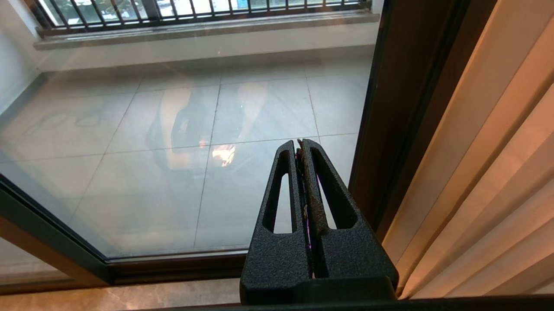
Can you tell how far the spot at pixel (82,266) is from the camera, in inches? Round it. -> Somewhere near 36 in.
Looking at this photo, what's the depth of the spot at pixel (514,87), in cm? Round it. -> I'd say 35 cm.
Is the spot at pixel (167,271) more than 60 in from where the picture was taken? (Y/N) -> N
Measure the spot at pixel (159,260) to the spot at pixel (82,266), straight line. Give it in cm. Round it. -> Straight line: 24 cm.
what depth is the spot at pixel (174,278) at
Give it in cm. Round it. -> That's 106 cm.
